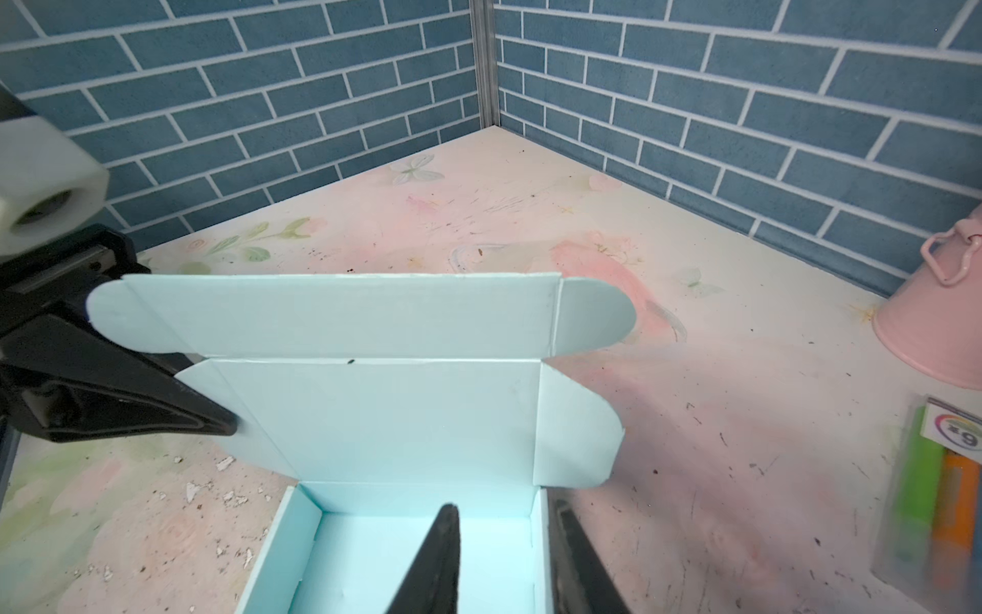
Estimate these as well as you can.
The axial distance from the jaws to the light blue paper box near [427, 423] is 0.063 m.
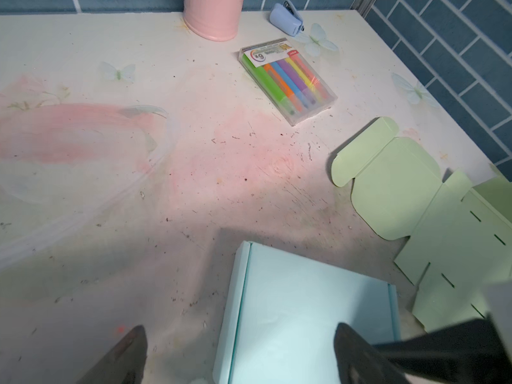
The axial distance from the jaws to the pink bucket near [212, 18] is 0.355 m.
